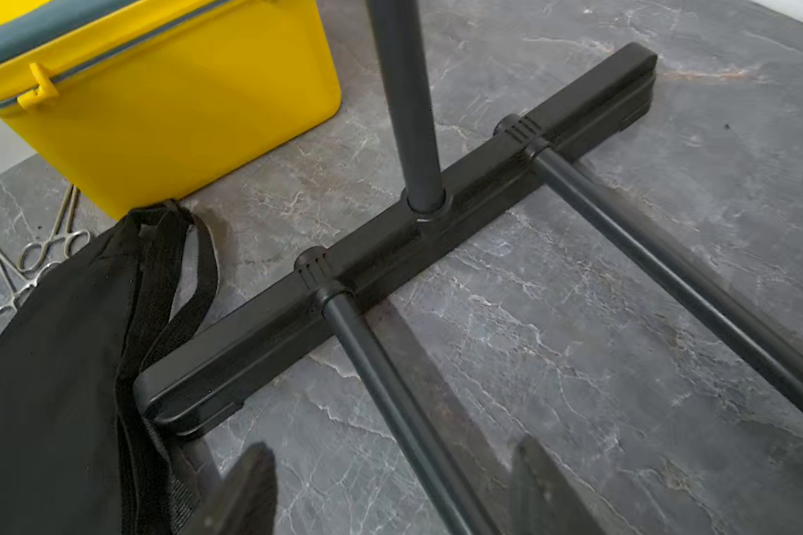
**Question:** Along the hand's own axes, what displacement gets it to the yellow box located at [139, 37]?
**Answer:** 0.150 m to the left / 0.043 m up / 0.237 m forward.

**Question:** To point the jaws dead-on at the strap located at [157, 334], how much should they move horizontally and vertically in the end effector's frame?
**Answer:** 0.147 m to the left / 0.120 m down.

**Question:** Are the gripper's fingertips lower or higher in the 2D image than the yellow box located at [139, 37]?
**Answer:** Lower.

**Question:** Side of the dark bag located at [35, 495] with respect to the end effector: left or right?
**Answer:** Left.

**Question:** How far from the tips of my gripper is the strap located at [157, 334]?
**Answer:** 0.259 m.

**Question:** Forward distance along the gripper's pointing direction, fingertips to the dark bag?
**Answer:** 0.097 m.

